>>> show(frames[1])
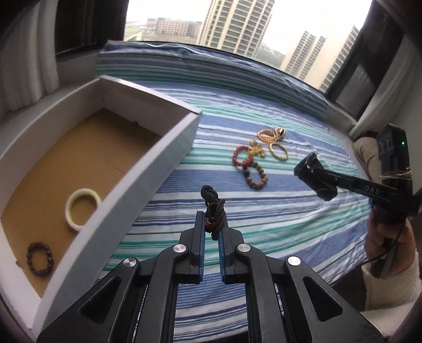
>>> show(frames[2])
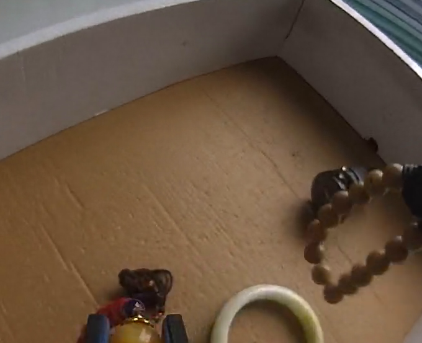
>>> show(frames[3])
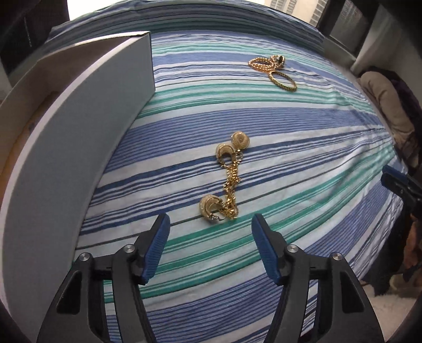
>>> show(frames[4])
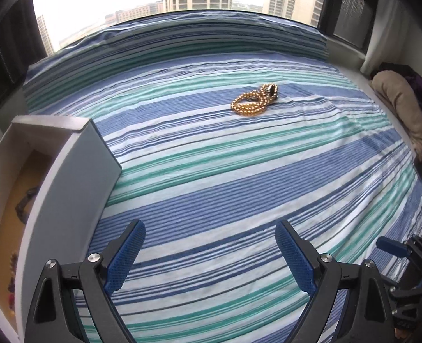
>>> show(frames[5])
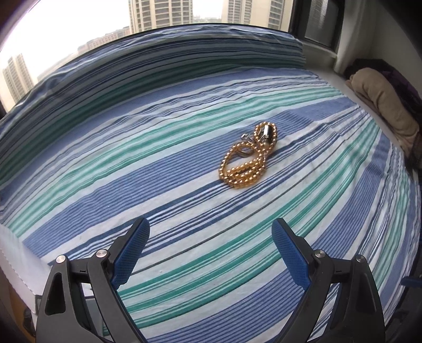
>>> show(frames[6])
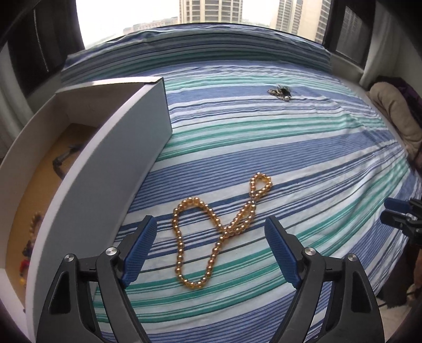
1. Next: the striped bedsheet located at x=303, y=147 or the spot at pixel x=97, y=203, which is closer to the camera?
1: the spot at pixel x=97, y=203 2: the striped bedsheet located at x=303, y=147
1
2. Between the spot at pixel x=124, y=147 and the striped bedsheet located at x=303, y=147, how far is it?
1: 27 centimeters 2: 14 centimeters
1
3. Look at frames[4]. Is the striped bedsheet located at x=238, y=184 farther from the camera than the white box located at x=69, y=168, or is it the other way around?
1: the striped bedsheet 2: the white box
1
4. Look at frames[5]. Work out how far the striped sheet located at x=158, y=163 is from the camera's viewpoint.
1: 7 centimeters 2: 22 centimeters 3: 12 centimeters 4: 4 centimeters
2
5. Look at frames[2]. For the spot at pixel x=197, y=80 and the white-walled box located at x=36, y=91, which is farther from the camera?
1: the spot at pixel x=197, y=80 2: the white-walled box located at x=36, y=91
1
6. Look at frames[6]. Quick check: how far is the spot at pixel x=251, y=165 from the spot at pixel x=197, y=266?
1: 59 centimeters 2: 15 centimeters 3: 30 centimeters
2
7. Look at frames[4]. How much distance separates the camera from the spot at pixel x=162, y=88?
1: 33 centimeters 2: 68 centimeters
1
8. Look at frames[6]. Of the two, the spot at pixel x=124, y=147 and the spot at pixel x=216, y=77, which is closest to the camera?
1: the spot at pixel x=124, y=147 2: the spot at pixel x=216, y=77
1
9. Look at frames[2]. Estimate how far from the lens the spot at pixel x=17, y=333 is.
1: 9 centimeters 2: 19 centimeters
2
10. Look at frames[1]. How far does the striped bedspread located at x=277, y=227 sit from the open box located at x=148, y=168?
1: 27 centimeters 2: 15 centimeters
1
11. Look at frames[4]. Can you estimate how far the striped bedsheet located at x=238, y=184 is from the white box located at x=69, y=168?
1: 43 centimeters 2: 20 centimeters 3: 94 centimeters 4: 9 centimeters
2
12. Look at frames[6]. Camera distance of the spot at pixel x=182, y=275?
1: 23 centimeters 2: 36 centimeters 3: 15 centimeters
3
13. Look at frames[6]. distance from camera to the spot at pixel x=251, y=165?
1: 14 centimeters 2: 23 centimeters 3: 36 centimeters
2
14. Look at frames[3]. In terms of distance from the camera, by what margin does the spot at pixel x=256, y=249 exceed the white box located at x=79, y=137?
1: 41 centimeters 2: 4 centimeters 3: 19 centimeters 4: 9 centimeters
2
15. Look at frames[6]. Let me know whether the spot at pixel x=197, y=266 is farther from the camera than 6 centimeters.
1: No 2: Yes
2
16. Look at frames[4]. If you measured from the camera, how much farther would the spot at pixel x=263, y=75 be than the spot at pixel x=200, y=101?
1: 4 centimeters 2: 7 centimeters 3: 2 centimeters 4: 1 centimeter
2
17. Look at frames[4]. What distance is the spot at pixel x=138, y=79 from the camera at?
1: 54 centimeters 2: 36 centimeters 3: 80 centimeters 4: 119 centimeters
2
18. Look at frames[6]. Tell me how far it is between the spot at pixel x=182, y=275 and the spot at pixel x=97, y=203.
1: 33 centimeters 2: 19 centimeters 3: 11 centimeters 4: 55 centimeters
3
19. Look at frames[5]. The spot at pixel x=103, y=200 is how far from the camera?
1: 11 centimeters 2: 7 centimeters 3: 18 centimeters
3
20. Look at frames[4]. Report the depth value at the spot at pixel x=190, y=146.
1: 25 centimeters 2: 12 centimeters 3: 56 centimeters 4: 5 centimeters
1
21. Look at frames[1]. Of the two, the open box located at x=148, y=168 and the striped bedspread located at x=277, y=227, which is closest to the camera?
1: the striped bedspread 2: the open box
2
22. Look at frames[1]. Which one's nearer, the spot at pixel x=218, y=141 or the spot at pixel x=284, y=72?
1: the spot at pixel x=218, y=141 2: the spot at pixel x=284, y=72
1
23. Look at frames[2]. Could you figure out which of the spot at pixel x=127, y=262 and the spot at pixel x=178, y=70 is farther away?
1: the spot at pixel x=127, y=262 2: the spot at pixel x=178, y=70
2
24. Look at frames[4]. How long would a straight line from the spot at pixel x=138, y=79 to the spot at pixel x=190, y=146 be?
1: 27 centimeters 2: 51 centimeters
1
